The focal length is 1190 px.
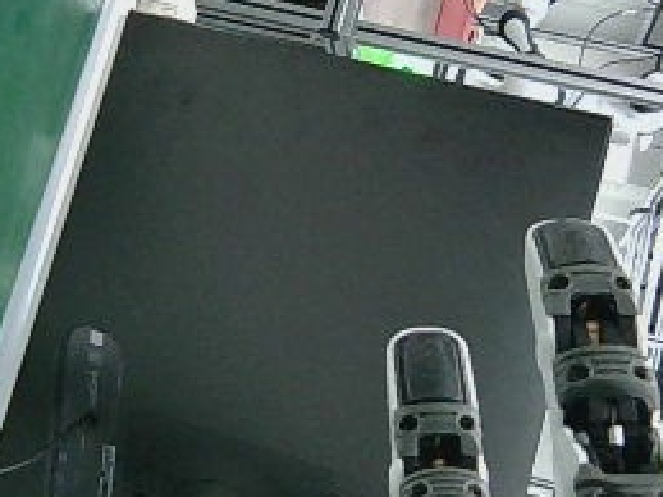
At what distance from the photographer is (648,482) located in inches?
7.36

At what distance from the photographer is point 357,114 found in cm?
58.5

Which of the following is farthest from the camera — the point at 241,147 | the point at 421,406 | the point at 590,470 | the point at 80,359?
the point at 80,359

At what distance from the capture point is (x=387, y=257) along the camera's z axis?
59.0cm

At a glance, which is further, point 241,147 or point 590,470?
point 241,147

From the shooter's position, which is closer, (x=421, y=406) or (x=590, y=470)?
(x=590, y=470)

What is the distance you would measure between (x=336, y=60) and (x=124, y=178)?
0.132m

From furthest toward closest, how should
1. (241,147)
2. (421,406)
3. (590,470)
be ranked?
(241,147) > (421,406) > (590,470)

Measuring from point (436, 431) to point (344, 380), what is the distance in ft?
1.237

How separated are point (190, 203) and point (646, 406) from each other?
0.440 m

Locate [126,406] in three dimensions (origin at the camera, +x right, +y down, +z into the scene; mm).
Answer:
(-113, 87, 660)

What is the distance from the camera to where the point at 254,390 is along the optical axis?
629 mm

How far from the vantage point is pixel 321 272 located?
1.976 feet

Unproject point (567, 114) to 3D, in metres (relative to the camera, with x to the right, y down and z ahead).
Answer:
(0.110, -0.063, 0.554)

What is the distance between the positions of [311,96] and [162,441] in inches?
8.29

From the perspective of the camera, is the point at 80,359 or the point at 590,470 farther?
the point at 80,359

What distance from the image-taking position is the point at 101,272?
0.647 metres

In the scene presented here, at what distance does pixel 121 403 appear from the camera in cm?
66.1

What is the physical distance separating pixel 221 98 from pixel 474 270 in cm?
15.6

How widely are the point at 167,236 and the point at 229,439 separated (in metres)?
0.114

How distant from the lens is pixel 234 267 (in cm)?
61.9

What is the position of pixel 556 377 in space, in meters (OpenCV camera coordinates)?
(0.040, 0.023, 0.210)

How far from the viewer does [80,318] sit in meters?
0.658
